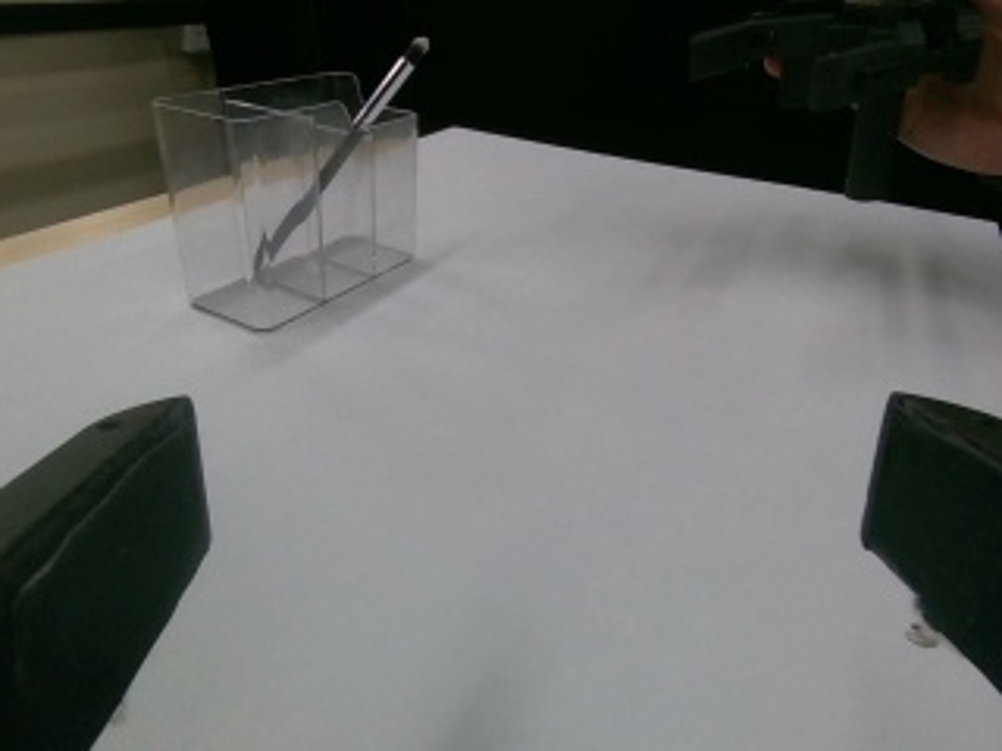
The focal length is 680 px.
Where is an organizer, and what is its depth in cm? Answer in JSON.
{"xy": [280, 195], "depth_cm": 30.6}
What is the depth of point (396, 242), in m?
0.394
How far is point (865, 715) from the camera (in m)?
0.178
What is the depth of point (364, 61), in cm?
124.7
